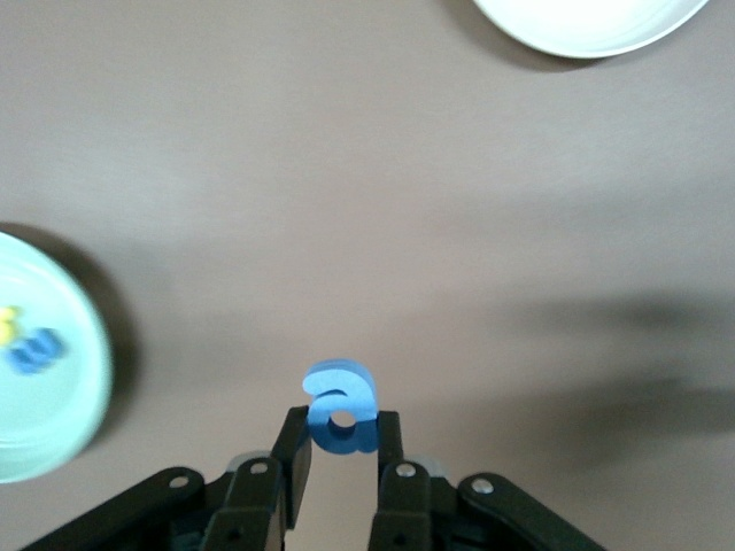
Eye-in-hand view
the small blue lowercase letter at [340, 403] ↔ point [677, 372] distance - 33.9 centimeters
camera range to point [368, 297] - 34.5 centimeters
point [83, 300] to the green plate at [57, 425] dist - 11.3 centimeters
